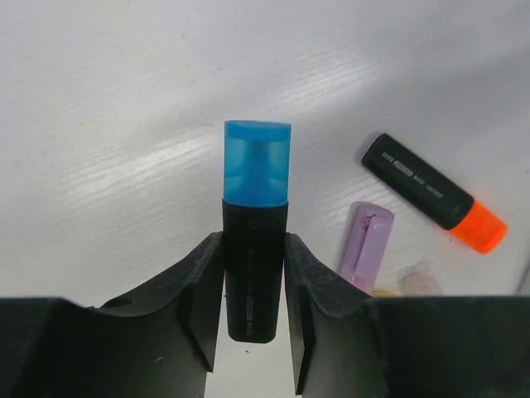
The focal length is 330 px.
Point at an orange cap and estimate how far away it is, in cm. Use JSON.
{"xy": [481, 230], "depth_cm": 20.7}
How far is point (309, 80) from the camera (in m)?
0.196
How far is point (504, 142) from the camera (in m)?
0.212
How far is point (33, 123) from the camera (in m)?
0.188
